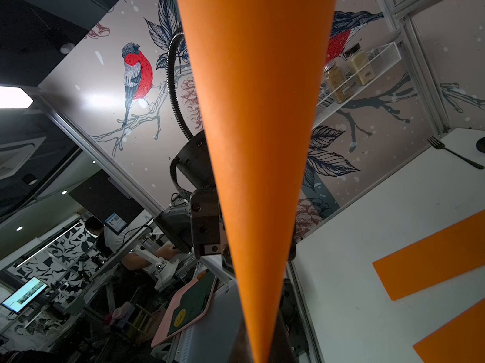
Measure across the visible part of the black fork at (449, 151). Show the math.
True size ≈ 20.0 cm
Opposite edges: (427, 138), (480, 169)
Size in the image = √((480 - 427)² + (169 - 138)²) = 61 px
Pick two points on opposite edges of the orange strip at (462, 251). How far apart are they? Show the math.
True size ≈ 10.1 cm
Opposite edges: (452, 225), (470, 270)
Size in the image = √((470 - 452)² + (270 - 225)²) = 48 px
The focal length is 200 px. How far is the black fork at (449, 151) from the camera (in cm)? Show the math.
Depth = focal length × true size / size in the image = 200 × 20.0 / 61 = 65.6 cm
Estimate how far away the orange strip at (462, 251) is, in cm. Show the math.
Depth = focal length × true size / size in the image = 200 × 10.1 / 48 = 42.1 cm
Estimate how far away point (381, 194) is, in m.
0.695
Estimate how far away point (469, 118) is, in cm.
66.5
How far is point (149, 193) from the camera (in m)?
0.779
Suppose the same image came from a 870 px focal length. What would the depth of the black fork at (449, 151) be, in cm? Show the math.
Depth = focal length × true size / size in the image = 870 × 20.0 / 61 = 285.2 cm
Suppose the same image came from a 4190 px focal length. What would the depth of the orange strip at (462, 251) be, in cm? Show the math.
Depth = focal length × true size / size in the image = 4190 × 10.1 / 48 = 881.6 cm
